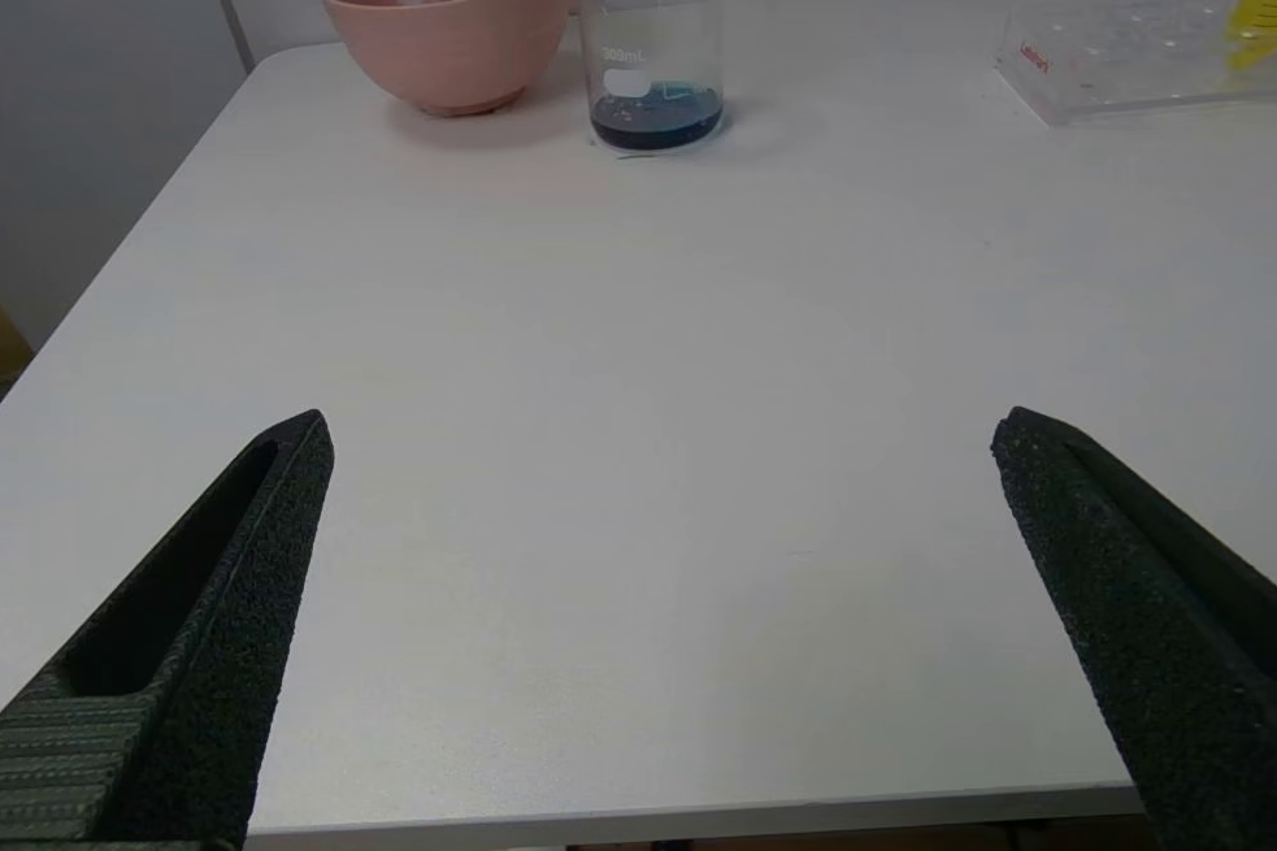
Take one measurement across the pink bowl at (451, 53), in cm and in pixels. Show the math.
Physical size ≈ 11.2 cm
Opposite edges: (354, 57), (551, 57)
Apparent size = 551 − 354 = 197 px
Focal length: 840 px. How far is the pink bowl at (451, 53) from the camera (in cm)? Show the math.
Depth = focal length × physical size / apparent size = 840 × 11.2 / 197 = 47.8 cm
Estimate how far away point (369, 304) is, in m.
0.374
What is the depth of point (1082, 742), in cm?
20.9
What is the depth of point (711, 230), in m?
0.387
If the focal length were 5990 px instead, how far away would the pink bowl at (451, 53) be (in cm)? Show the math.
Depth = focal length × physical size / apparent size = 5990 × 11.2 / 197 = 340.5 cm
